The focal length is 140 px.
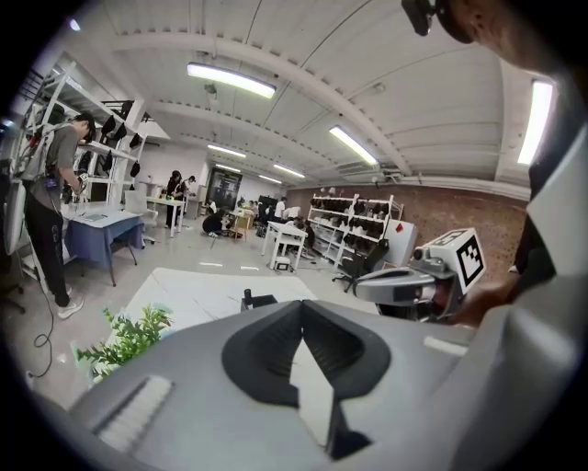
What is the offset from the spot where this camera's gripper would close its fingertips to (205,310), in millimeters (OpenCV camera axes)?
(-290, 185, 242)

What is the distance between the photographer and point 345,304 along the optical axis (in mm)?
1904

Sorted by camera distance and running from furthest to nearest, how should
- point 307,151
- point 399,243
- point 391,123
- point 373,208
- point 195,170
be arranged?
point 195,170, point 307,151, point 373,208, point 399,243, point 391,123

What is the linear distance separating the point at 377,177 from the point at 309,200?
271.3cm

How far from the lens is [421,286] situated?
0.132m

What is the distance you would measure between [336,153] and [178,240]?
4.242 m

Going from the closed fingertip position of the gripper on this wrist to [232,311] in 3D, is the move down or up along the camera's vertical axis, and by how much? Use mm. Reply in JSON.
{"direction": "down", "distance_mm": 200}

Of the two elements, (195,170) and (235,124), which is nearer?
(235,124)

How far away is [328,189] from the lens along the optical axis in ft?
15.924

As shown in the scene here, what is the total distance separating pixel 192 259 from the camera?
6.326 feet

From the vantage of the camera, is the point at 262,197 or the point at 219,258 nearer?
the point at 219,258

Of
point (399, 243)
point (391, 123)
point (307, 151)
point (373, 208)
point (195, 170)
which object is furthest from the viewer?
point (195, 170)

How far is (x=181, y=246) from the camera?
2218mm

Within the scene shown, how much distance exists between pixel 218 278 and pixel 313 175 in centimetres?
522.3

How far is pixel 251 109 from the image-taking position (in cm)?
212.1

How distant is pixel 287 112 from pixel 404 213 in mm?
3341

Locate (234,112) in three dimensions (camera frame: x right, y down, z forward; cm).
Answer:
(-132.0, -260.2, 226.5)

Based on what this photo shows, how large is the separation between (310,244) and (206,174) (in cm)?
502.8

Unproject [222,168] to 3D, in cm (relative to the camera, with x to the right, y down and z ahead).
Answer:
(-304.3, -269.1, 504.6)

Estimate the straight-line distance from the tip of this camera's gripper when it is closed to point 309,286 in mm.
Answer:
2300

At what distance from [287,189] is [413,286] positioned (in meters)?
5.861

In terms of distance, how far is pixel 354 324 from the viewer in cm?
6.5

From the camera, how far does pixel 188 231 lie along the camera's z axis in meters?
3.113

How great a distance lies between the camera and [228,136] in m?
3.446

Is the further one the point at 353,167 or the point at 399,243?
the point at 353,167

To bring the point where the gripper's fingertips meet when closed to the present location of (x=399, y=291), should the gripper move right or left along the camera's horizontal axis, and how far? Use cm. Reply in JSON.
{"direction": "right", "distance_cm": 11.9}

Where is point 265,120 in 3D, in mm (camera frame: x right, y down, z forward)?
(-673, -2455, 2460)
